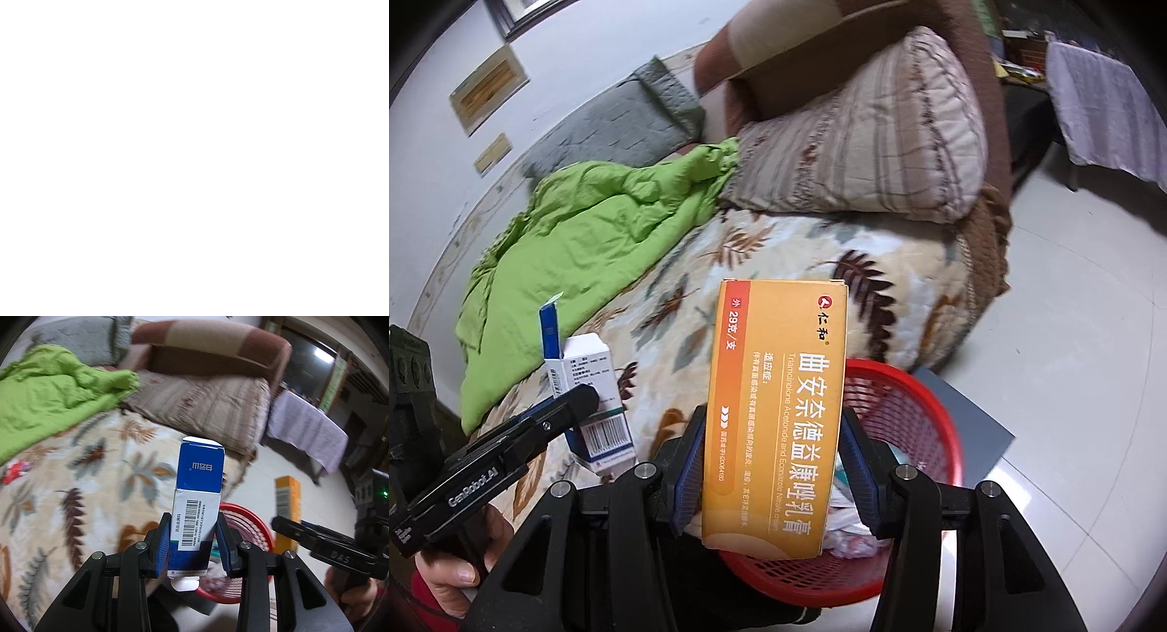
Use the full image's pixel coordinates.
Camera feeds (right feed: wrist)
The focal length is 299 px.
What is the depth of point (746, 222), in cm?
57.0
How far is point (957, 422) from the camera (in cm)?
33.8
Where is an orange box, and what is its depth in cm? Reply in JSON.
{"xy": [784, 340], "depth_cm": 9.9}
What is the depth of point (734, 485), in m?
0.094
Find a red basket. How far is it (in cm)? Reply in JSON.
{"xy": [905, 412], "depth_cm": 24.5}
